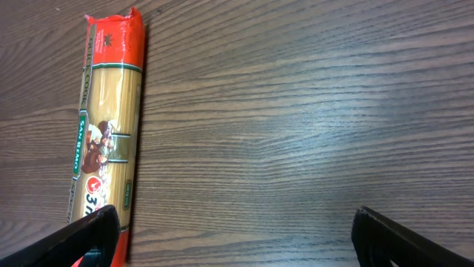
Q: Lateral offset direction of the long red-and-yellow spaghetti packet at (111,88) relative to the TCP: left or right?
A: left
Q: What forward advance puts the fingertips level with the long red-and-yellow spaghetti packet (cm)? A rough figure will do.
A: 18
